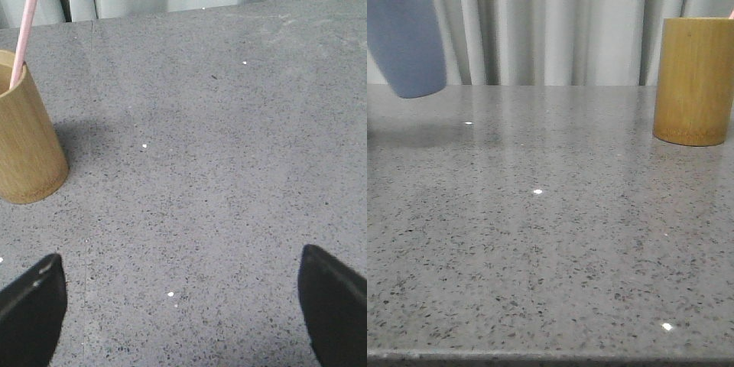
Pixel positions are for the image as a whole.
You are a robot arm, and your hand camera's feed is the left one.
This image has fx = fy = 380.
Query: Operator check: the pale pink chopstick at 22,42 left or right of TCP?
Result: left
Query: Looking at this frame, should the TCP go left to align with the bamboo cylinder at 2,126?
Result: Yes.
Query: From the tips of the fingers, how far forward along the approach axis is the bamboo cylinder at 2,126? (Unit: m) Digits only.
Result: 0.201
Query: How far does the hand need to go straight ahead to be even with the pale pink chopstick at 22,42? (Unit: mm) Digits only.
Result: 225
